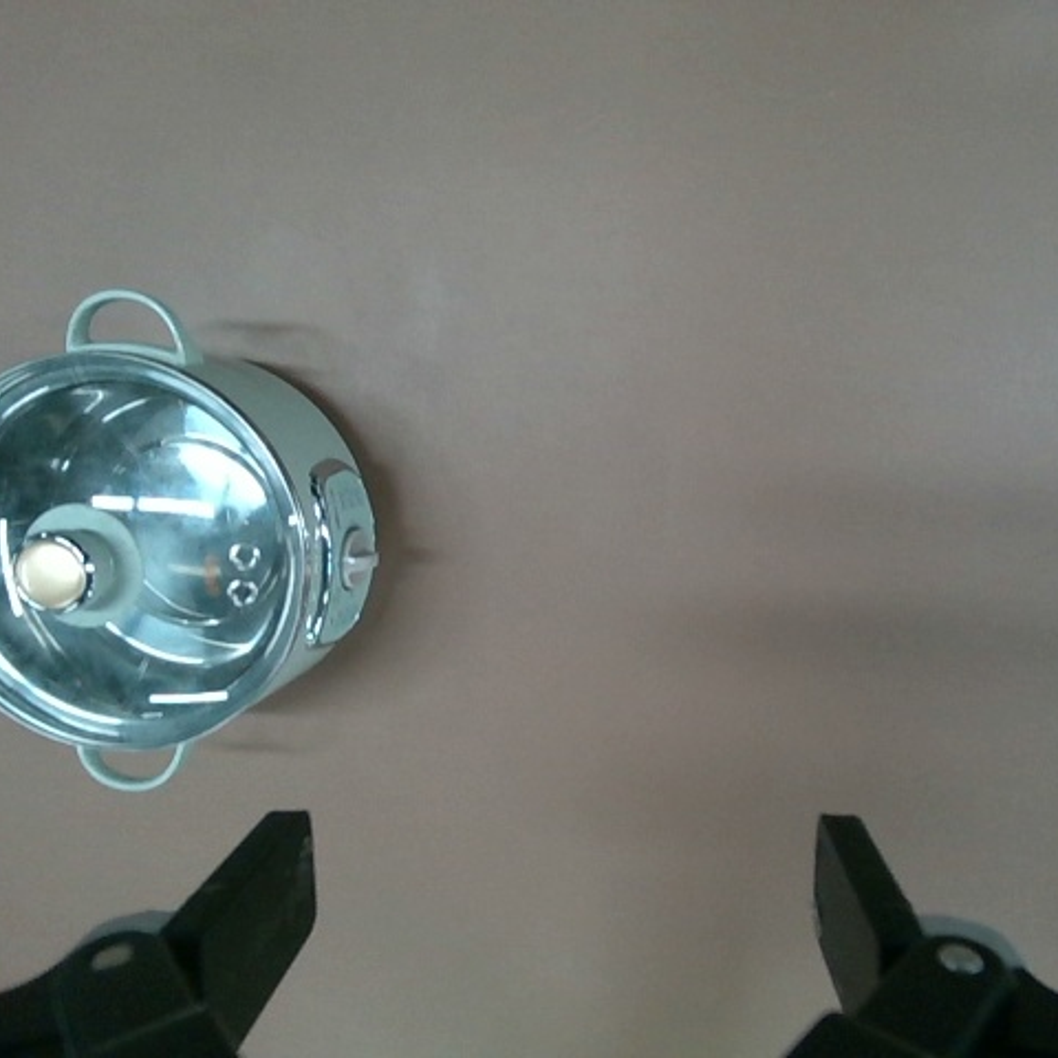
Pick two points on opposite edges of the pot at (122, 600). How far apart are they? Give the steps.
Actual size ~ 23.9 cm
Edges: (0, 377), (269, 693)
Apparent size = sqrt((269 - 0)**2 + (693 - 377)**2) = 415 px
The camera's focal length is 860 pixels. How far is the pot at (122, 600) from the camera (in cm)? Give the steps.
Distance = focal length * actual size / apparent size = 860 * 23.9 / 415 = 49.5 cm
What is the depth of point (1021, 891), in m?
0.666
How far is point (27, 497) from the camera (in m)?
0.533
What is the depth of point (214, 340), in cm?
61.9
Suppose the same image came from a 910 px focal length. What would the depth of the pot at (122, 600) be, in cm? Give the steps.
Distance = focal length * actual size / apparent size = 910 * 23.9 / 415 = 52.4 cm
